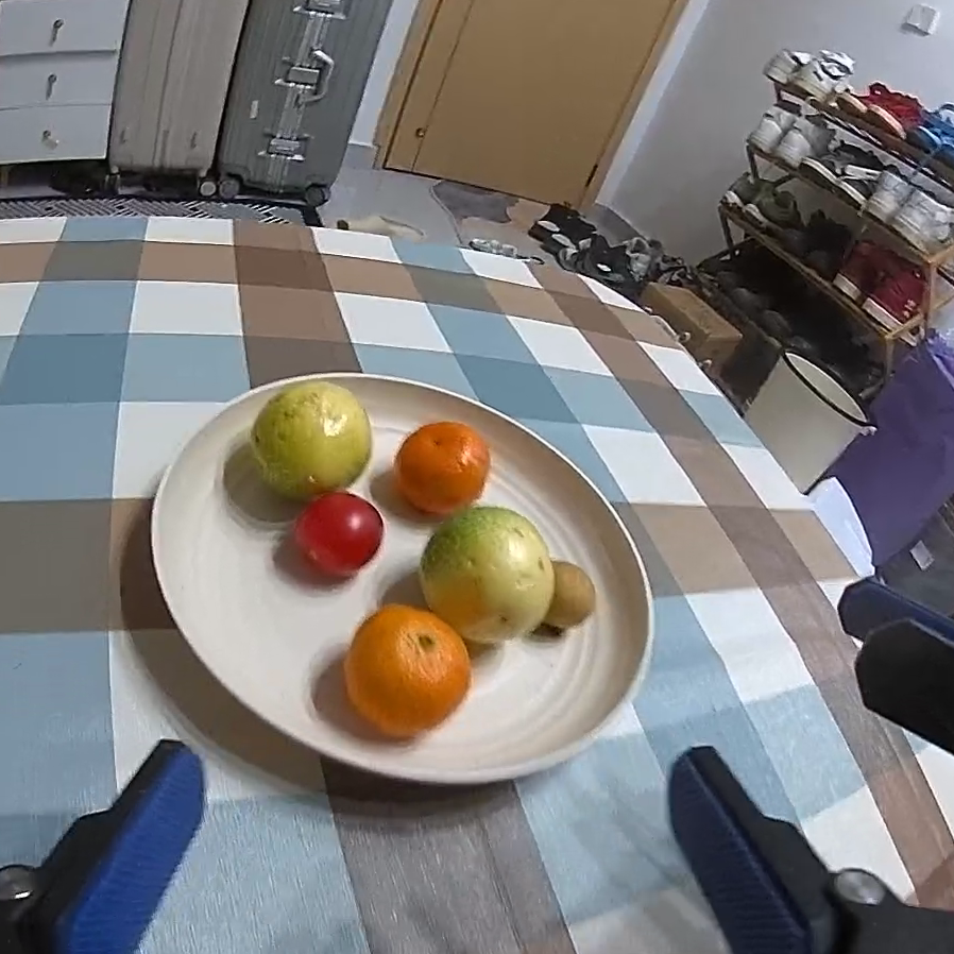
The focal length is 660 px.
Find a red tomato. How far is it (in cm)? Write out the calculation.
Location: (335, 534)
Opposite edges: (306, 561), (372, 506)
Size in pixels = sqrt((372 - 306)**2 + (561 - 506)**2) = 86 px
Physical size ~ 3.9 cm
Depth = focal length * physical size / size in pixels = 660 * 3.9 / 86 = 29.9 cm
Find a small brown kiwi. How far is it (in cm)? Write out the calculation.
Location: (572, 597)
Opposite edges: (566, 630), (577, 565)
Size in pixels = sqrt((577 - 566)**2 + (630 - 565)**2) = 66 px
Physical size ~ 3.2 cm
Depth = focal length * physical size / size in pixels = 660 * 3.2 / 66 = 32.0 cm
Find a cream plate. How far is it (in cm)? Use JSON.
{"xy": [243, 635], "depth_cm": 26.7}
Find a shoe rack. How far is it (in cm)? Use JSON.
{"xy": [856, 191], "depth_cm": 140.3}
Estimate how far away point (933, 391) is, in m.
1.276
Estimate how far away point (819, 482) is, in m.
1.571
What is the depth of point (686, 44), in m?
2.392
